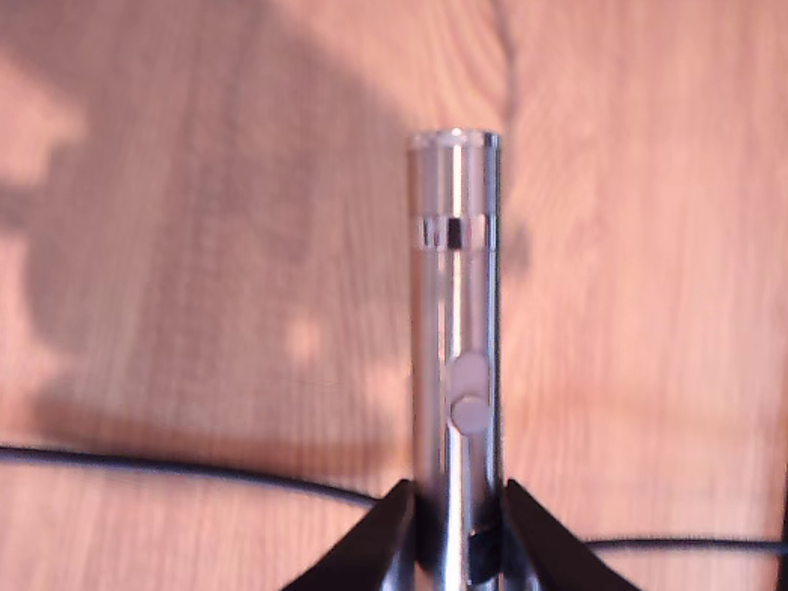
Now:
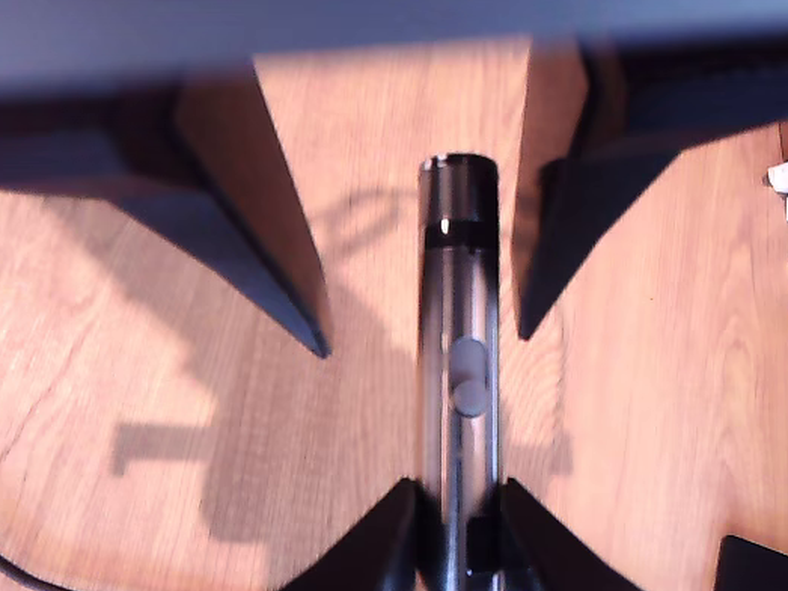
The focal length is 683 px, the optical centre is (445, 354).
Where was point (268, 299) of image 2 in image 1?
moved
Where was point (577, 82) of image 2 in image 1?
moved
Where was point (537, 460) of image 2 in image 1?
[571, 284]
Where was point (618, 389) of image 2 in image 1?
[668, 199]
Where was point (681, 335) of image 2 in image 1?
[743, 134]
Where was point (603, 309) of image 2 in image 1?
[646, 100]
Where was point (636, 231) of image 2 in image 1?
[683, 5]
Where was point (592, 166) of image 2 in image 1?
moved
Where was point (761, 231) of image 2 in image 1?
out of view
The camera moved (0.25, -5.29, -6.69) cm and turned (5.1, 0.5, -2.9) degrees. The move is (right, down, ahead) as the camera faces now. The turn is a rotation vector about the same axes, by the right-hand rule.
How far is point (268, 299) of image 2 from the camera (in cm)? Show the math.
Match in image 1: it moved, so can't triangulate
Estimated depth ≈ 13.1 cm
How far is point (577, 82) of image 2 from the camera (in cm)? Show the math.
Match in image 1: it moved, so can't triangulate
Estimated depth ≈ 9.2 cm
